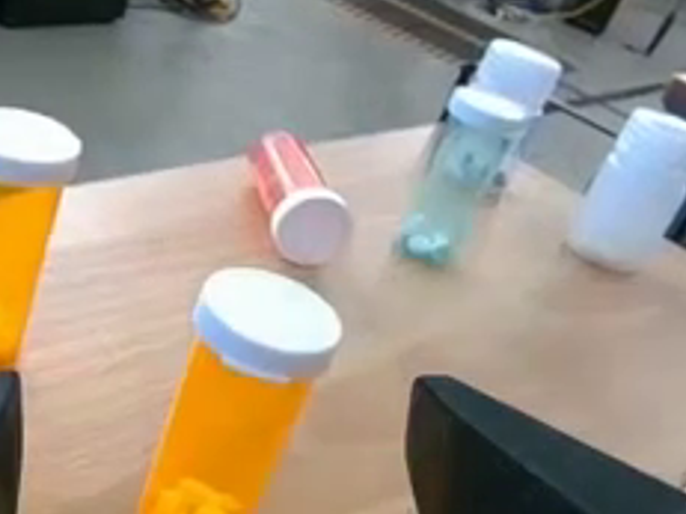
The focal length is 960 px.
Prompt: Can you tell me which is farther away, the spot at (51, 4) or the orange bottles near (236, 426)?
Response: the spot at (51, 4)

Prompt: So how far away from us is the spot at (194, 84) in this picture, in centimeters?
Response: approximately 334.5 centimeters

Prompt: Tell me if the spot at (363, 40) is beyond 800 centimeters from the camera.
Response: nope

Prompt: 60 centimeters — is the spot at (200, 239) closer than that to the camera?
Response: yep

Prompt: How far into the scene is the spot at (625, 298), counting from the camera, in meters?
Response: approximately 0.405 meters

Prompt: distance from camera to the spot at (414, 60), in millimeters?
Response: approximately 4514 millimeters

